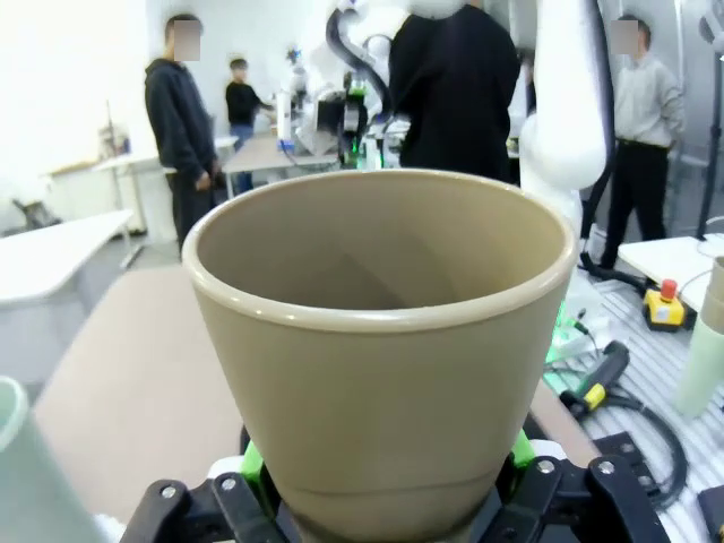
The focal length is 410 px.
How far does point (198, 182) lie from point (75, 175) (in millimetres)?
2341

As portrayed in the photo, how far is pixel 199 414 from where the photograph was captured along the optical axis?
0.389 meters

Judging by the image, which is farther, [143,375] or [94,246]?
[94,246]

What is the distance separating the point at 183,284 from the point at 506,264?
2.151 ft

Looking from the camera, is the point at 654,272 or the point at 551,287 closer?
the point at 551,287

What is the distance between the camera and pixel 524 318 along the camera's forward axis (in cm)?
6.0

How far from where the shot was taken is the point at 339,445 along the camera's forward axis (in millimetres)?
69

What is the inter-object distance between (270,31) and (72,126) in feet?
7.729

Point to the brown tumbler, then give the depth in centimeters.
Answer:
(385, 328), 5.4 centimeters

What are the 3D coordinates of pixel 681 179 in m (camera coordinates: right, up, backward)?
(2.319, 0.713, -2.263)

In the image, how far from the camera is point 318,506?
87 mm

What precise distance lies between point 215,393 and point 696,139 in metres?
3.248

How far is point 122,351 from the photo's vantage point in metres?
0.488

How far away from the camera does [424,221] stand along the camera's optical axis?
0.115 m

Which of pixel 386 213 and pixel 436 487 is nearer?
pixel 436 487

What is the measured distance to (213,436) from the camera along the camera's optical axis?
0.363m

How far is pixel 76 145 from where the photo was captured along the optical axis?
346.5 cm

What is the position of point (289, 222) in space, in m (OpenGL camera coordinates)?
(-0.019, 0.015, -0.110)
